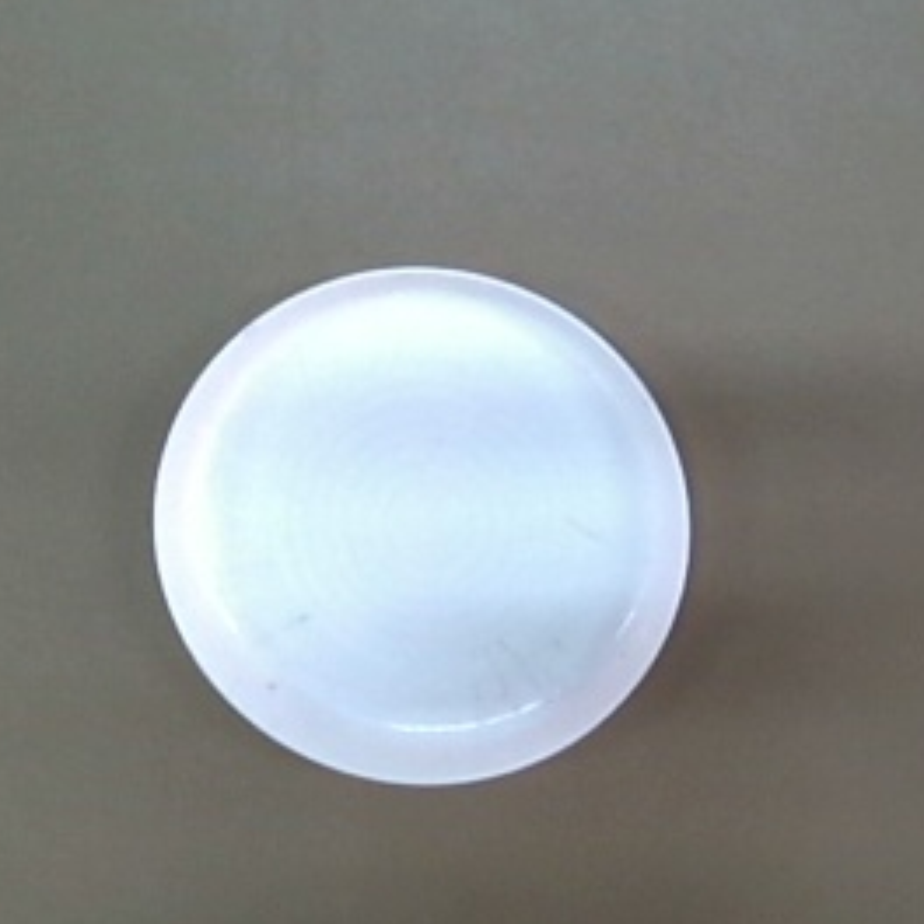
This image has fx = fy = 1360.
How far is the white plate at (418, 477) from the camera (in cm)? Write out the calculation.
Real span ≈ 18.5 cm
Edge pixels: (155, 526), (687, 526)
Span in pixels = 687 - 155 = 532 px
Depth = focal length * real span / span in pixels = 1360 * 18.5 / 532 = 47.3 cm
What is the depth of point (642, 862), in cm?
52.3
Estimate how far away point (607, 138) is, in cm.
46.4
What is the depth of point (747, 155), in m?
0.47
